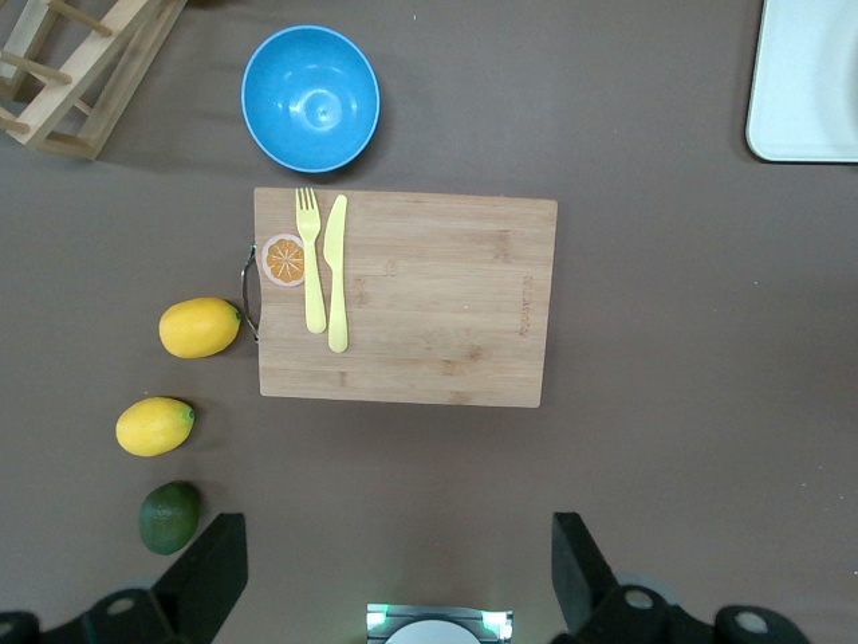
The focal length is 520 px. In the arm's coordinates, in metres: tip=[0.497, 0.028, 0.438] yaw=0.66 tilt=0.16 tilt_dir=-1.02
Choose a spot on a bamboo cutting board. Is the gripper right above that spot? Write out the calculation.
Bamboo cutting board: pixel (448, 271)
Spot straight below the gripper: (430, 289)
Offset right in the picture: about 0.020 m
Offset up in the picture: about 0.020 m
Picture right, in the arm's axes = (cos(yaw), sin(yaw)) = (cos(0.66), sin(0.66)) = (0.790, 0.613)
Picture up, in the arm's axes = (-sin(yaw), cos(yaw)) = (-0.613, 0.790)
Move = offset right * picture right + offset up * picture up = 0.020 * (0.790, 0.613) + 0.020 * (-0.613, 0.790) = (0.004, 0.028) m
New position = tip + move = (0.497, 0.028) + (0.004, 0.028) = (0.501, 0.056) m
Distance to move = sqrt(0.004^2 + 0.028^2) = 0.028 m
Lined up (within 0.02 m)? 0.028 >= 0.02, so no
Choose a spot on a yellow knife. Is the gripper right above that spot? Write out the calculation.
Yellow knife: pixel (335, 231)
Spot straight below the gripper: (430, 289)
Offset right in the picture: about -0.102 m
Offset up in the picture: about 0.066 m
Picture right, in the arm's axes = (cos(yaw), sin(yaw)) = (cos(0.66), sin(0.66)) = (0.790, 0.613)
Picture up, in the arm's axes = (-sin(yaw), cos(yaw)) = (-0.613, 0.790)
Move = offset right * picture right + offset up * picture up = -0.102 * (0.790, 0.613) + 0.066 * (-0.613, 0.790) = (-0.121, -0.010) m
New position = tip + move = (0.497, 0.028) + (-0.121, -0.010) = (0.376, 0.018) m
Distance to move = sqrt((-0.121)^2 + (-0.010)^2) = 0.121 m
Lined up (within 0.02 m)? 0.121 >= 0.02, so no
